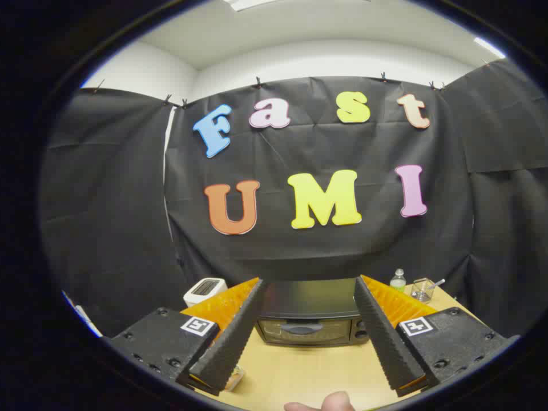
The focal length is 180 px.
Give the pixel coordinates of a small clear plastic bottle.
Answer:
[398, 279]

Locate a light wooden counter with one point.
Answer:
[313, 371]

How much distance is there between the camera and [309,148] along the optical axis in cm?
87.2

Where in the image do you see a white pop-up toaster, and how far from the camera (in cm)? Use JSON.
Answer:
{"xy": [204, 290], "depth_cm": 61.9}

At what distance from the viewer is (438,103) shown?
640 mm

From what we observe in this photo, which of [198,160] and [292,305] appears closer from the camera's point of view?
[292,305]

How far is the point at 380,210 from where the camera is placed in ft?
2.552

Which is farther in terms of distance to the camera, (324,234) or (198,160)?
(198,160)

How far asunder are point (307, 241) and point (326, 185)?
0.321 m

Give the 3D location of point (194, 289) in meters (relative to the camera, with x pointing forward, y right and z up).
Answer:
(0.621, -0.342, -0.376)

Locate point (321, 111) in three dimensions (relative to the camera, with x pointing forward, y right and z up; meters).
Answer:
(0.867, 0.234, 0.604)

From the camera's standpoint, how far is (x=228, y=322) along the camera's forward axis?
8.0 centimetres

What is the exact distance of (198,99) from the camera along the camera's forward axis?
103.6 centimetres

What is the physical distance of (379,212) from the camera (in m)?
0.778

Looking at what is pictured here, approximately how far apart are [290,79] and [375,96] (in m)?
0.553

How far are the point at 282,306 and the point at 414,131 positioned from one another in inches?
46.03

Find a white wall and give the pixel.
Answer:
[318,65]

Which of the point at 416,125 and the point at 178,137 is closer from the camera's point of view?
the point at 416,125

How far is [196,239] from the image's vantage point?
95.6cm

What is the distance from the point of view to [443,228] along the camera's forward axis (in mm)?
674

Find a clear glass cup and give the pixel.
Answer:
(422,290)

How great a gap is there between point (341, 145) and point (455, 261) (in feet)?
3.455
